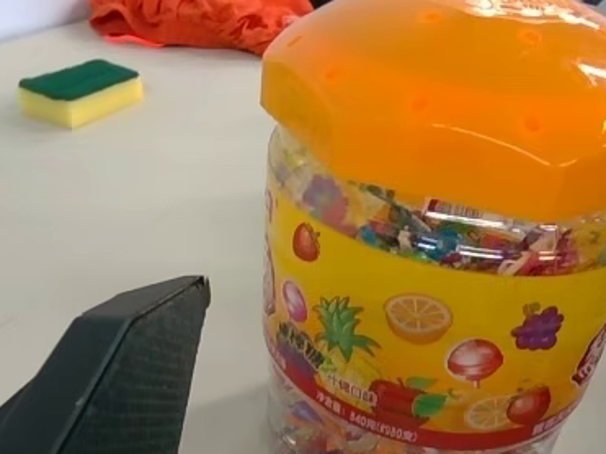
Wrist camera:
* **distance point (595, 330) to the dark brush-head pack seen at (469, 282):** Dark brush-head pack not visible
* **jar pixel:** (469, 258)
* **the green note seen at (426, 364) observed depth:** Not visible
* **camera range to point (598, 59):** 15.6 cm
